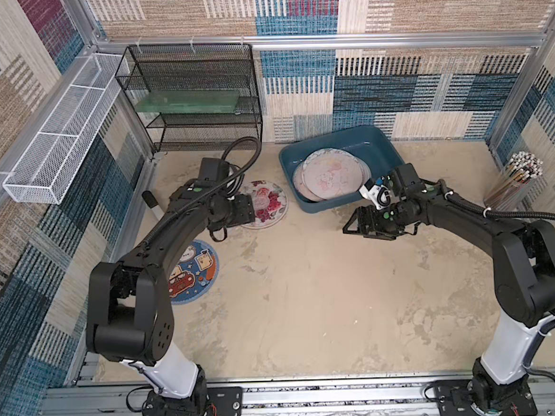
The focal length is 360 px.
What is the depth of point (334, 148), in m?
1.176
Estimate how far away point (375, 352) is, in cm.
82.1
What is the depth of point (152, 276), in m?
0.462
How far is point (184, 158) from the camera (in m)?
1.211
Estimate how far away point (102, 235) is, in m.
0.993
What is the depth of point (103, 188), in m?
1.004
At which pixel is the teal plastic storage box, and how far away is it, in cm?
(383, 158), 117.2 cm
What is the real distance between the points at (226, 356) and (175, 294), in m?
0.209
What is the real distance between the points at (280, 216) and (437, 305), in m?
0.477
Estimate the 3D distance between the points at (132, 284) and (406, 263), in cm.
68.4
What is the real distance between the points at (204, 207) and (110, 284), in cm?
20.6
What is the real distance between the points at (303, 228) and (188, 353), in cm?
42.1
